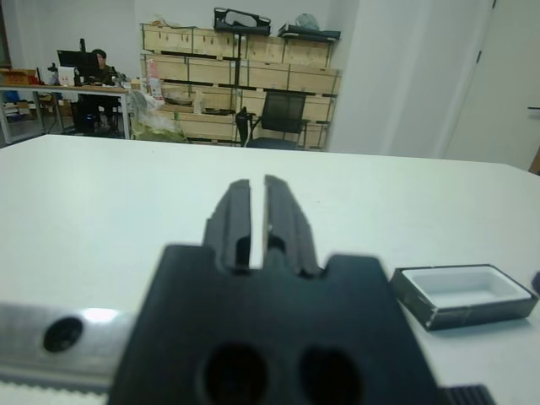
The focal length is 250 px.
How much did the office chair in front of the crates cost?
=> Can't tell from the photo.
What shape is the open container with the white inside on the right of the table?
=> It is rectangular, like a shallow open box.
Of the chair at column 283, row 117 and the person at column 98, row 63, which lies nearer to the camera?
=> The chair is closer to the camera.
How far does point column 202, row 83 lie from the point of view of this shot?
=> Close to 2.87 meters.
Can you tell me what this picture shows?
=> A dark gripper points across a white table with a small open box on it, while stacked wooden crates, an office chair and a person at a desk appear in the background.
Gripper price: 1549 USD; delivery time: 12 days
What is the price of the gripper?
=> The gripper's price is 1549 USD.
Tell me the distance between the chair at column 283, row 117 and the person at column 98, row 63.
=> Roughly 2.51 meters.
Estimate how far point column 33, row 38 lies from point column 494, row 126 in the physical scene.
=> ~5.72 meters
